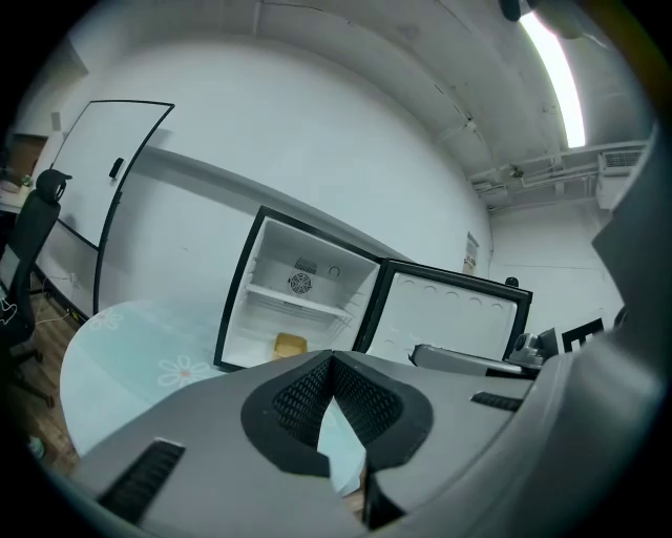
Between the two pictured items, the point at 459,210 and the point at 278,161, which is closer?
the point at 278,161

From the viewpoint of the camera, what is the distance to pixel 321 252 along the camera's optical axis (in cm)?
57.4

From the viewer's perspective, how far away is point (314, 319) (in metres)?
0.65

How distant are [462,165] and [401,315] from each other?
245.9 cm

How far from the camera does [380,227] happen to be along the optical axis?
3.617 ft

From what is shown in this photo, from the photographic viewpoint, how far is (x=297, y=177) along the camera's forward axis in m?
0.86

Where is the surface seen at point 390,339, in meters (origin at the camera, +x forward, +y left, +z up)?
(0.410, -0.150, -0.197)

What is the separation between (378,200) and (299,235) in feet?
2.83

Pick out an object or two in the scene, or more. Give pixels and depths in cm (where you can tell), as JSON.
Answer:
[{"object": "ceiling tube", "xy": [551, 75]}, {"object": "wall", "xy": [314, 146], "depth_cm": 87.9}, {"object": "small notice", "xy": [471, 252], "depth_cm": 170.2}]

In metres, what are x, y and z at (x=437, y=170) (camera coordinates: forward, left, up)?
(1.374, -1.082, 1.064)

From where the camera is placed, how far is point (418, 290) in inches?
15.94

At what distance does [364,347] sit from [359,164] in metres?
1.14

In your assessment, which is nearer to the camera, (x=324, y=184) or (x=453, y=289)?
(x=453, y=289)

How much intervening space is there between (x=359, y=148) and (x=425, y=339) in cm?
126.1

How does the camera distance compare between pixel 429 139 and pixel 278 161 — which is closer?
pixel 278 161

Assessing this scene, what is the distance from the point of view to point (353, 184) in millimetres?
1000

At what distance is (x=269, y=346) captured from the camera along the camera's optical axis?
0.52 metres

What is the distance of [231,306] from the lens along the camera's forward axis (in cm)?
35.9
